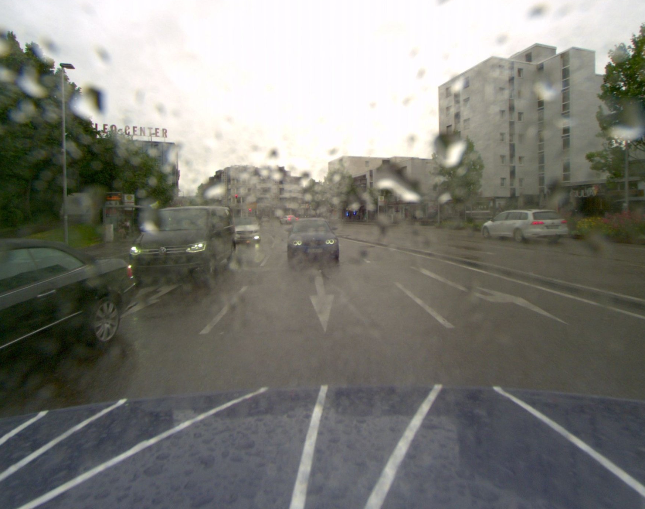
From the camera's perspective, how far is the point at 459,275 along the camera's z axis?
333 inches

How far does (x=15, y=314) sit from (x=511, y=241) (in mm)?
17354

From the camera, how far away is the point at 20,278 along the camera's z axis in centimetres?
339

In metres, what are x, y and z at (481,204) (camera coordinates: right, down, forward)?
(21.99, -7.01, 45.69)

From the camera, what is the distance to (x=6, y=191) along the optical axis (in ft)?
65.0

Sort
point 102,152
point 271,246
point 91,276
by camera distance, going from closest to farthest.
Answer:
point 91,276 < point 271,246 < point 102,152

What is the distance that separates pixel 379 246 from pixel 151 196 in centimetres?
2530

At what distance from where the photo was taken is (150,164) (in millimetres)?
32302

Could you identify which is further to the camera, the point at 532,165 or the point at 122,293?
the point at 532,165

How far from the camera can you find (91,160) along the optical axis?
32199 millimetres

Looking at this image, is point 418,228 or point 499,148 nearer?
point 418,228

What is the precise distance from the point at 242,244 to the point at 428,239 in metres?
10.7

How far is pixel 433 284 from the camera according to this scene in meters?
7.57

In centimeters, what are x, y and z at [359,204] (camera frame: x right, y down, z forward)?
(725, -995, 6437)

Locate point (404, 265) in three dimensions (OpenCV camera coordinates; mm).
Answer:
(2484, 291, 10107)

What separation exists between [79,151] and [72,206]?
18043 millimetres

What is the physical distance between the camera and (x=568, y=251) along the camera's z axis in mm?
11694

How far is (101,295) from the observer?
4242mm

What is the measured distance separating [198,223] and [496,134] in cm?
4064

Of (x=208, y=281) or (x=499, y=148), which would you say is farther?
(x=499, y=148)

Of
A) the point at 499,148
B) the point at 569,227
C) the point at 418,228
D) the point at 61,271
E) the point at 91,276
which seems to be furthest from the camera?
the point at 499,148

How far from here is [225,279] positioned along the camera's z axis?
9.32m

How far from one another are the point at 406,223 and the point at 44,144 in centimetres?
3340
